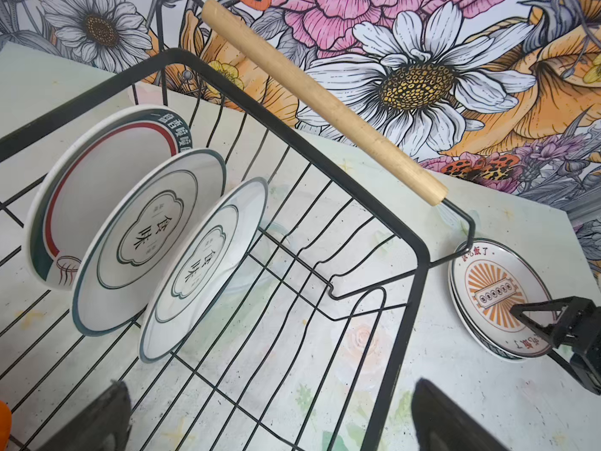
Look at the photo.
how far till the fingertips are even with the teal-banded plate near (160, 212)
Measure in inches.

6.7in from the fingertips.

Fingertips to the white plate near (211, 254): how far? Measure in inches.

Around 7.4in, I'd say.

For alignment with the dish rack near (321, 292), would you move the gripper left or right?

Right, as far as I can tell.

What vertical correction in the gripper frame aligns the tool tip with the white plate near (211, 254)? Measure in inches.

Move the gripper 1.9in down.

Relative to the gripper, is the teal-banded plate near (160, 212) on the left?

yes

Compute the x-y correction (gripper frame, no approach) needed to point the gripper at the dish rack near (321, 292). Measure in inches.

You'd move 2.8in right and 5.9in down.

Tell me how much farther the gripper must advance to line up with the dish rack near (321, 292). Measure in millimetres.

255mm forward.

